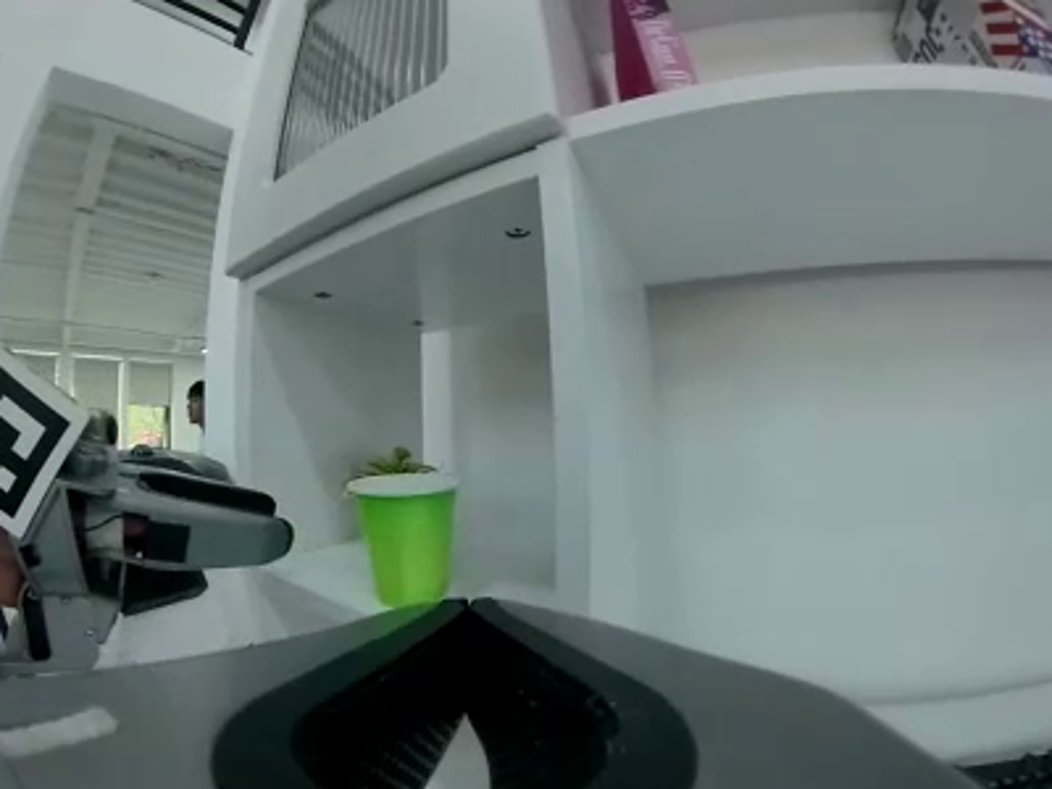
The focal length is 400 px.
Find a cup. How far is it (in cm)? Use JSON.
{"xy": [408, 537], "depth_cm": 22.6}
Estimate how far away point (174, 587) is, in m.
0.576
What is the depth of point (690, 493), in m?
0.373
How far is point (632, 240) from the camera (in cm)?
26.8
